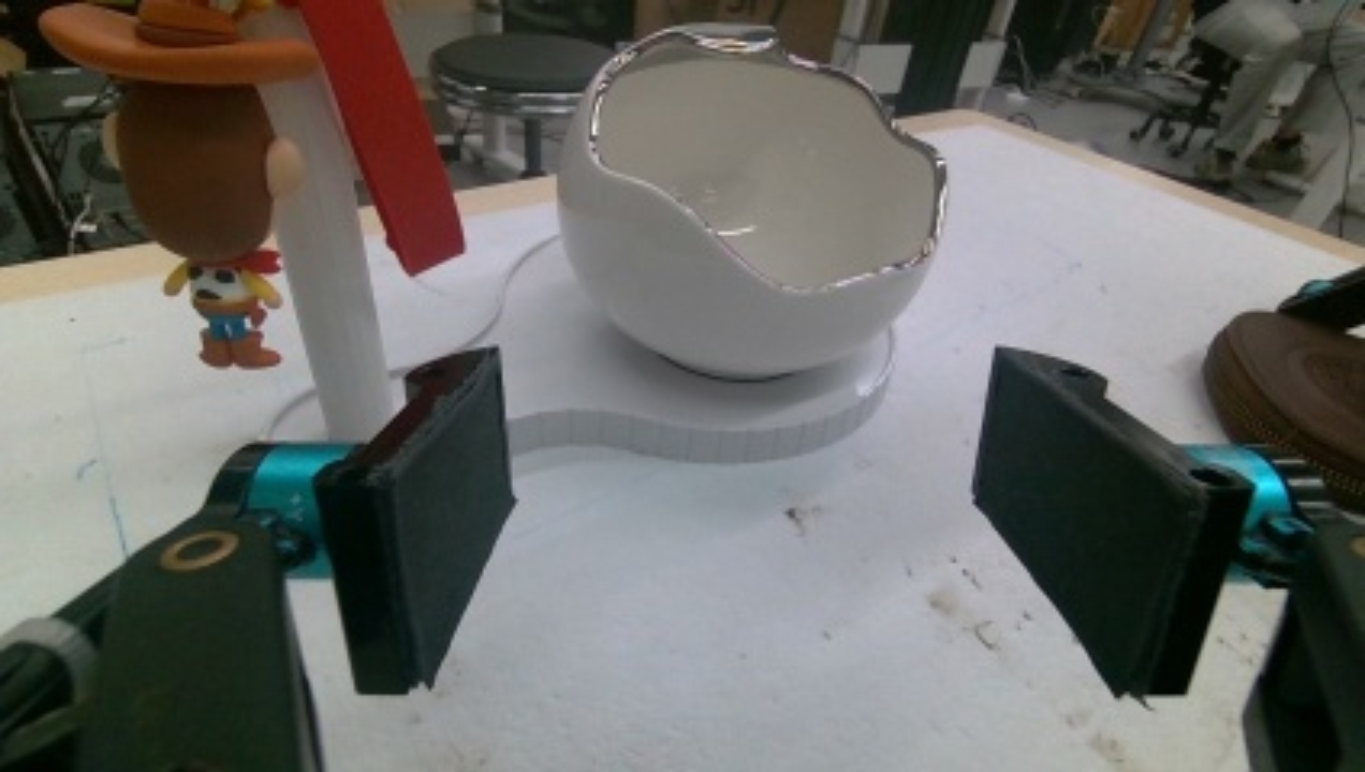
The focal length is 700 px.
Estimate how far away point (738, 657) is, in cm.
18.4
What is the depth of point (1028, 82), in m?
3.443
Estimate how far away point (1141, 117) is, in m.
3.365
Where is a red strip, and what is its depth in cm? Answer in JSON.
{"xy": [387, 130], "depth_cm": 14.5}
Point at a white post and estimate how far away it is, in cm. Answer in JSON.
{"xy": [329, 275], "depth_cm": 17.6}
